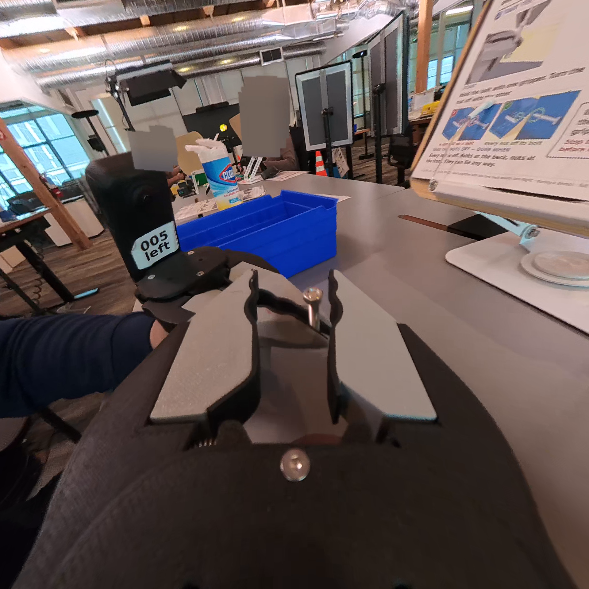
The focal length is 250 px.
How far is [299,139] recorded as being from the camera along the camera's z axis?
1848mm

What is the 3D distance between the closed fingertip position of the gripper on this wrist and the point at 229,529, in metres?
0.124

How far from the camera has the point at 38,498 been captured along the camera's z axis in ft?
1.204

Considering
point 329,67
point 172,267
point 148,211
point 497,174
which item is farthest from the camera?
point 329,67

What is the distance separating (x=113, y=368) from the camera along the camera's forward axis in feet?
0.906

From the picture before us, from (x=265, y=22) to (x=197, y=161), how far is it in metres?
5.447

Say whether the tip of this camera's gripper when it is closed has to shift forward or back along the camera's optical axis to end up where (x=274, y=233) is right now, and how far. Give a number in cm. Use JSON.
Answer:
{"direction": "forward", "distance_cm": 21.7}

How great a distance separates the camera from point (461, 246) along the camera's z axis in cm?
39.9

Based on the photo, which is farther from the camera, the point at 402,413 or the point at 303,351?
the point at 303,351

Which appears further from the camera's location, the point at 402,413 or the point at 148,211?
the point at 148,211

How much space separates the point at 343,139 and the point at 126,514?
145.9cm

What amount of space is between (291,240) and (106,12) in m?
4.729

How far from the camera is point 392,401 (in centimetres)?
6.6

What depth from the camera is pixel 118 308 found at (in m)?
2.216

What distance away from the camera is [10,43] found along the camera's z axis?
13.031 ft

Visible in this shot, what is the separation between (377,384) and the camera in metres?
0.071

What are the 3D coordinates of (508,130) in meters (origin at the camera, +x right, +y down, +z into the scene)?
(0.211, -0.161, 0.243)

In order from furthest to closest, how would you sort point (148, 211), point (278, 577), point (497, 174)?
point (497, 174), point (148, 211), point (278, 577)

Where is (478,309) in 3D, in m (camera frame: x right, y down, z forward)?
(0.210, 0.017, 0.282)

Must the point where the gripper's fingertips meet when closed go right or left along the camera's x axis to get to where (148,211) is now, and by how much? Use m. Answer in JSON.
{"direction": "left", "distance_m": 0.104}

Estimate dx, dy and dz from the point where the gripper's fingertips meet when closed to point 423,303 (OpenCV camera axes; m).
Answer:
(0.162, 0.026, 0.156)

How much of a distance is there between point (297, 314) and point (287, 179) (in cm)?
126.6

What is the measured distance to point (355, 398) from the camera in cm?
6.7

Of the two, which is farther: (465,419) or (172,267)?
(172,267)

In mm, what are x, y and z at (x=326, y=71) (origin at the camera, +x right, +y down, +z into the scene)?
(138, -971, 1078)

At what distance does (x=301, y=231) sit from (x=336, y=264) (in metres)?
0.091

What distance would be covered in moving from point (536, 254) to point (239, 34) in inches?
274.41
